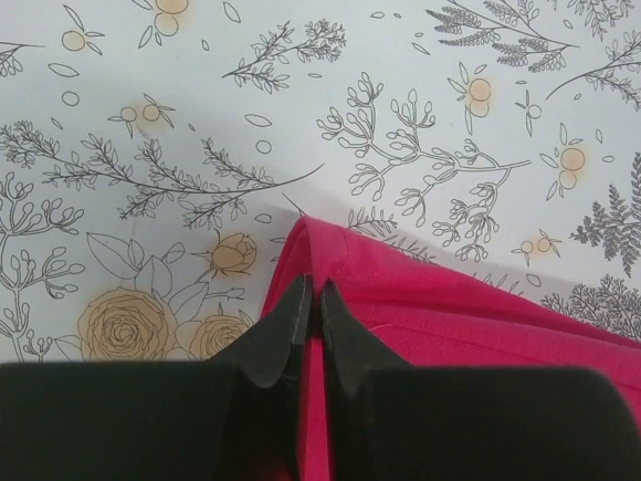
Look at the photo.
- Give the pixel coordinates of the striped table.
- This image doesn't seem to have a striped table in it.
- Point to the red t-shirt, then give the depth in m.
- (470, 344), 0.193 m
